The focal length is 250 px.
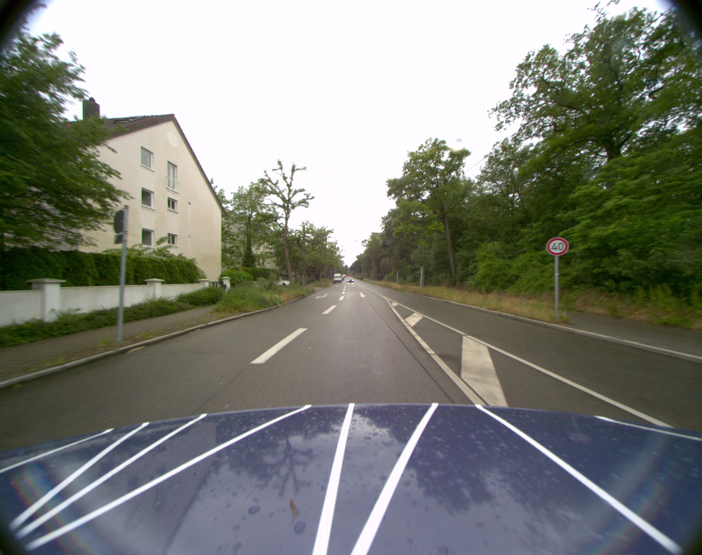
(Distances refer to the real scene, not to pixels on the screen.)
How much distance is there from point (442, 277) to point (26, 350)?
111 feet

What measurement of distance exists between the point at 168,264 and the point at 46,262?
508 centimetres

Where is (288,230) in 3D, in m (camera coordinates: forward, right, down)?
(21.40, -5.58, -4.33)

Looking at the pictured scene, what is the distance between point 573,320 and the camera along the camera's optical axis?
982cm

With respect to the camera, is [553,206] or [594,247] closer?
[594,247]

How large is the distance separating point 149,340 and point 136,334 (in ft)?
4.62

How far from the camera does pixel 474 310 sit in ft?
39.4

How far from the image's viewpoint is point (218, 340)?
6.69 metres

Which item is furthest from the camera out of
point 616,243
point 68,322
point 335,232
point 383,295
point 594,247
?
point 335,232

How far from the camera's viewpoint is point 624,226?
1069 centimetres

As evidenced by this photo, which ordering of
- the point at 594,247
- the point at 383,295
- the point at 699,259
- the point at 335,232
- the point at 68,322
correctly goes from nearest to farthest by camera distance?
1. the point at 68,322
2. the point at 699,259
3. the point at 594,247
4. the point at 383,295
5. the point at 335,232

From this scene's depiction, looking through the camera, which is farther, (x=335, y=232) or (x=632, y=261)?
(x=335, y=232)

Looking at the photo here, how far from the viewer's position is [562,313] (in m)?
12.0

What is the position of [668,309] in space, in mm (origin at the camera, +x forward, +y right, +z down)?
(8741, 11193, 1041)

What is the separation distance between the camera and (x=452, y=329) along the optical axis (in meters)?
7.68

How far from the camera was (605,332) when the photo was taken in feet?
24.9

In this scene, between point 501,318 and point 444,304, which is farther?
point 444,304

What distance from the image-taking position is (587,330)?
7.74 metres

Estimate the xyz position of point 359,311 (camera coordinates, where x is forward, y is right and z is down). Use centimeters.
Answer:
(1158, 33, 147)

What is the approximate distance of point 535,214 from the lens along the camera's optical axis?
22.3m

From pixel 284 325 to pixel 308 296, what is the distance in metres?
11.4

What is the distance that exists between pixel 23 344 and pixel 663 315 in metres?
19.4

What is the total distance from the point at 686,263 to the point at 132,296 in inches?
820
